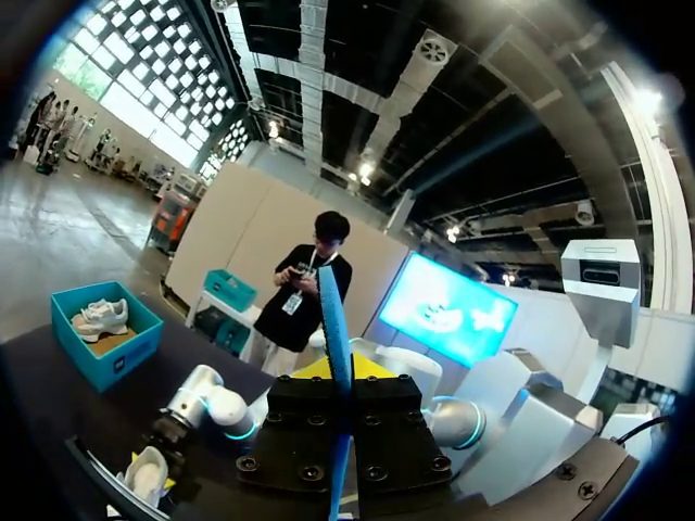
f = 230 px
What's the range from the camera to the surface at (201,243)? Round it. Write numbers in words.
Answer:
two hundred twenty-four centimetres
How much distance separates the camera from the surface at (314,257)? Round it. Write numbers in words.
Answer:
one hundred forty-six centimetres
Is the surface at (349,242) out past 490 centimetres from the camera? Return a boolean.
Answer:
false
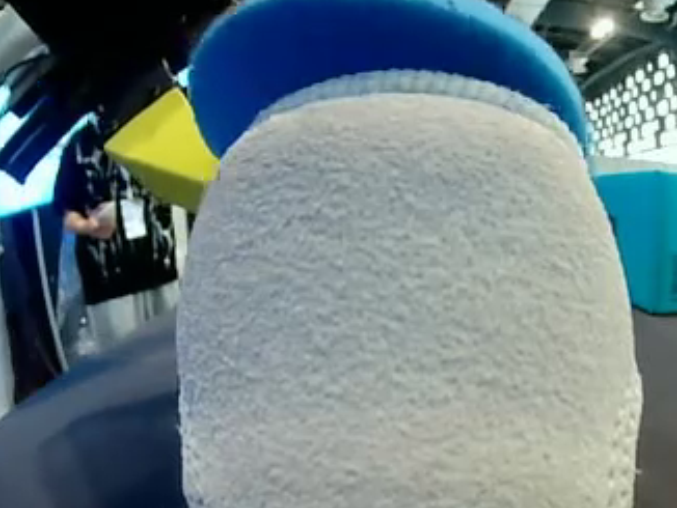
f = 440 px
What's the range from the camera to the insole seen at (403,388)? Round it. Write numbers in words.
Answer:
four centimetres
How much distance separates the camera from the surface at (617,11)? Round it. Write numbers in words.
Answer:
four hundred fifty-three centimetres
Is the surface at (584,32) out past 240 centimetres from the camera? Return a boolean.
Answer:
true
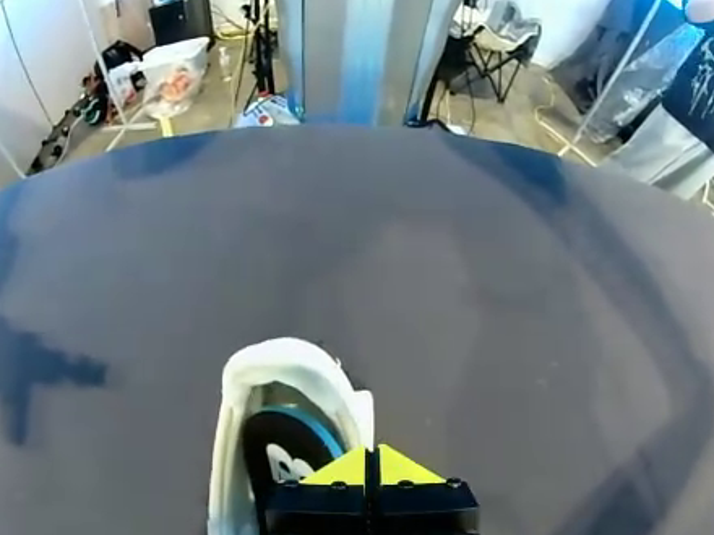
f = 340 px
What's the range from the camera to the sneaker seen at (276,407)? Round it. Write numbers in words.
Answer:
thirteen centimetres
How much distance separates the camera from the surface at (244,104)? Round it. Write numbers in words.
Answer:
one hundred sixty-five centimetres
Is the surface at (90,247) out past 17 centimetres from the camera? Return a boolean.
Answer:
true
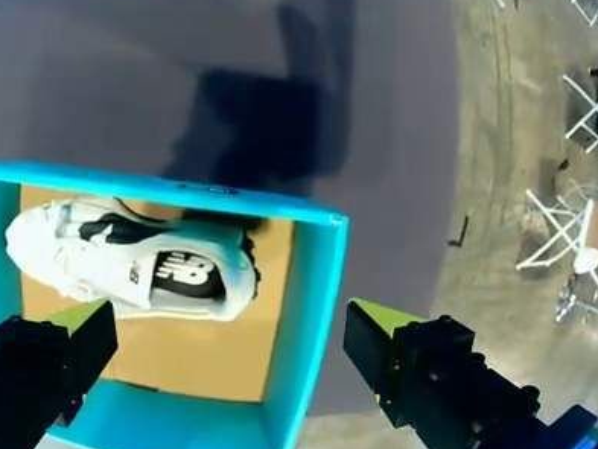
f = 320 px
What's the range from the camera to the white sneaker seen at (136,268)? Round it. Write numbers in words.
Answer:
twenty-five centimetres
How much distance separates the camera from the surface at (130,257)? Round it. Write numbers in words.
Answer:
twenty-five centimetres
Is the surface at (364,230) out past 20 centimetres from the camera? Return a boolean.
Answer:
true
